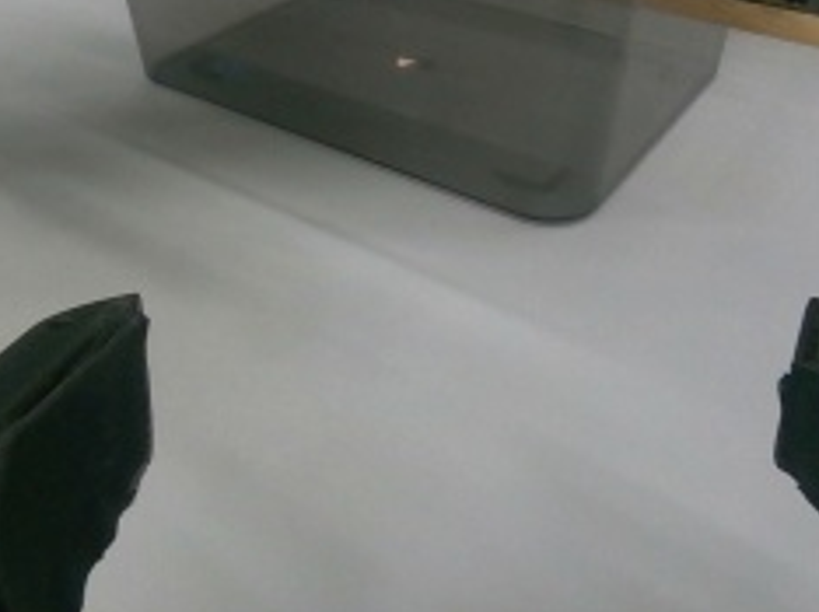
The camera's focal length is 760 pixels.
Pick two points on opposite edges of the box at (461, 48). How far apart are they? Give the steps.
Actual size ≈ 24.5 cm
Opposite edges: (141, 48), (719, 48)
Apparent size = 719 − 141 = 578 px
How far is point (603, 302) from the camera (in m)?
0.232
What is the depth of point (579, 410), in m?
0.200
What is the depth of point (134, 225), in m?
0.269
